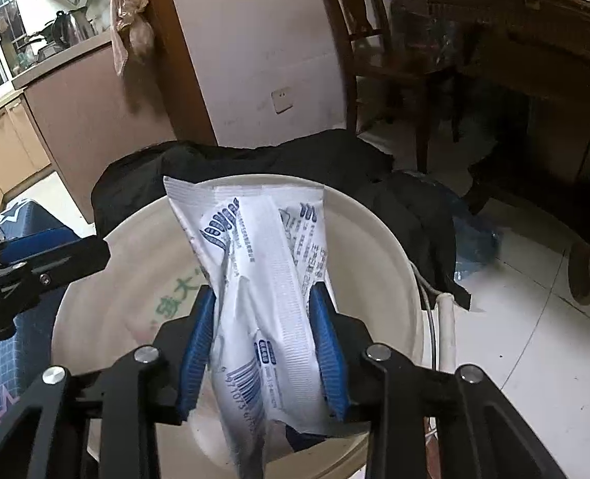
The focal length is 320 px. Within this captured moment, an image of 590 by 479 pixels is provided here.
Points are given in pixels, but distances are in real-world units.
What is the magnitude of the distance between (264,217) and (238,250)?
0.018 meters

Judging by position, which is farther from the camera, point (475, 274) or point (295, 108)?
point (295, 108)

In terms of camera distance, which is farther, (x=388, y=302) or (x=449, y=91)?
(x=449, y=91)

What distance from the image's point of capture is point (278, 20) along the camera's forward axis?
0.953 metres

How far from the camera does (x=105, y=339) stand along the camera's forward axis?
21.7 centimetres

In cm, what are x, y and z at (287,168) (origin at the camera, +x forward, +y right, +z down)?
(102.7, -2.5, -23.6)

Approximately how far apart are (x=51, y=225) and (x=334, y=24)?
1.234 metres

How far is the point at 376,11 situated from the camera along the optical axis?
1.129m

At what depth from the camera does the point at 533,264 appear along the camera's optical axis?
0.777 metres

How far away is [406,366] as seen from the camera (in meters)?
0.076

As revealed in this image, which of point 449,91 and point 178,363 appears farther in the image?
point 449,91

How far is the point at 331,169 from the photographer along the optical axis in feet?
3.225

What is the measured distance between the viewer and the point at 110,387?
0.197 ft

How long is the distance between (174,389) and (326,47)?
1.376 metres

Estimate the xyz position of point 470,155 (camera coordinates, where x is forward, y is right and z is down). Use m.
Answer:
(1.178, 0.774, -0.346)

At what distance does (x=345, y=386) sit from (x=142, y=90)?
1.281m

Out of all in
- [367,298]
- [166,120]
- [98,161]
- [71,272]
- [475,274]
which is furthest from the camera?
[166,120]

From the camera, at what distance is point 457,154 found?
120.2 centimetres

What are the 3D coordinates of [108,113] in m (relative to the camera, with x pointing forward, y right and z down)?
(0.978, -0.710, -0.477)

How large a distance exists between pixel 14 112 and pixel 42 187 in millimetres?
685

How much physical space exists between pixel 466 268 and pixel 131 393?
2.977 ft

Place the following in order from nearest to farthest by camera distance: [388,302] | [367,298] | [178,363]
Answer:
[178,363] < [388,302] < [367,298]

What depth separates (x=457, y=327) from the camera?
2.305ft
